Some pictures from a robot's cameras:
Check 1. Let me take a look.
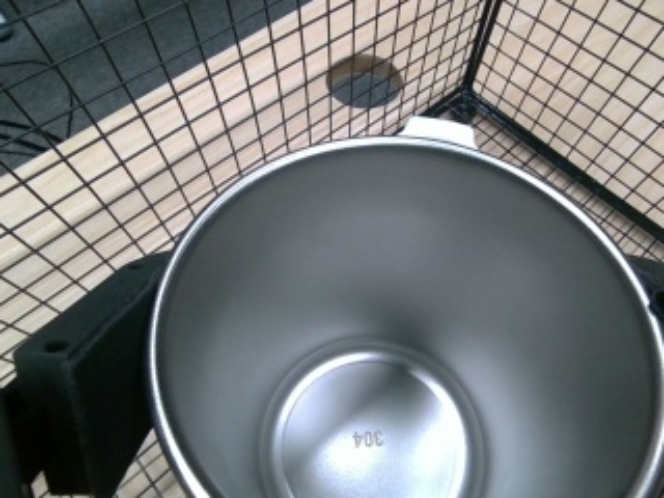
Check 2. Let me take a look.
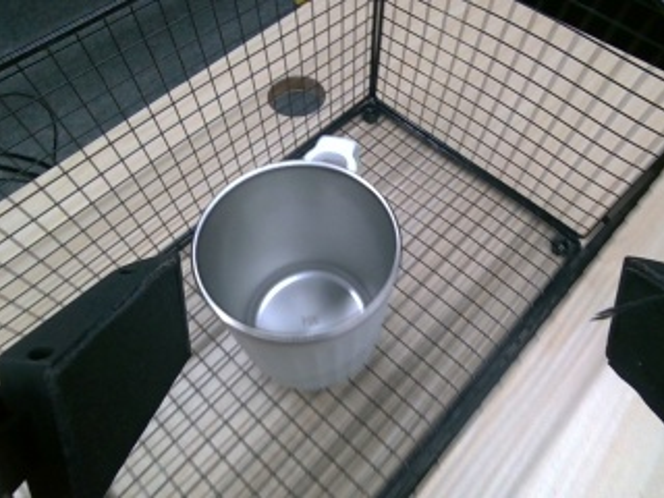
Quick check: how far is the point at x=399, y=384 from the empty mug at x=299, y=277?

~9.0 cm

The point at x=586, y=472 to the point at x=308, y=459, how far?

~15.4 cm

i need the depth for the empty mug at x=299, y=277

~28.7 cm

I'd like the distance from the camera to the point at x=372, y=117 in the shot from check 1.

~28.0 cm

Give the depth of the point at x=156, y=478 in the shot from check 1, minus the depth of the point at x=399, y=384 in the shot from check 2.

-8.4 cm

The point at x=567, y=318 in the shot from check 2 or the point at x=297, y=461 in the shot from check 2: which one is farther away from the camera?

the point at x=567, y=318 in the shot from check 2

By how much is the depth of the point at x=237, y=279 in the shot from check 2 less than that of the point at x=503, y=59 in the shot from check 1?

5.1 cm

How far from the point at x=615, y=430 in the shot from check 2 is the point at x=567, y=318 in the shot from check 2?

~7.0 cm

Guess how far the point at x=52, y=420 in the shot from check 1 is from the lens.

~6.2 cm

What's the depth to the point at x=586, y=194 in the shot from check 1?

~24.8 cm

